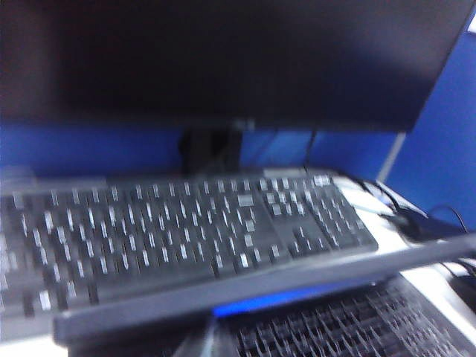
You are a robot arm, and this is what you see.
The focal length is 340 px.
1. Would the separate black keyboard at (93, 245) remain out ahead of the end effector after it moves 10 in forward?
No
2. The separate black keyboard at (93, 245) is on the left or the right of the end effector?
Left
